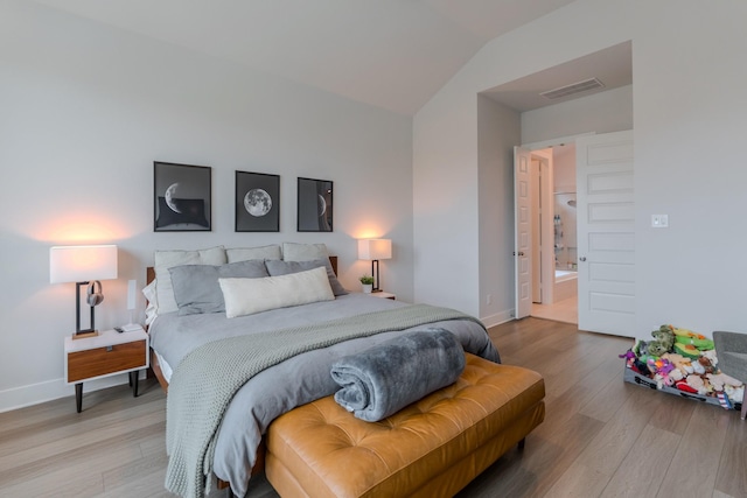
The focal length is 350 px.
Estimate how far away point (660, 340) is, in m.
2.746
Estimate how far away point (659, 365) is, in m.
2.633
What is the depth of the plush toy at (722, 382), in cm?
236.8
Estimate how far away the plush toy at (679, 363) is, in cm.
257.0
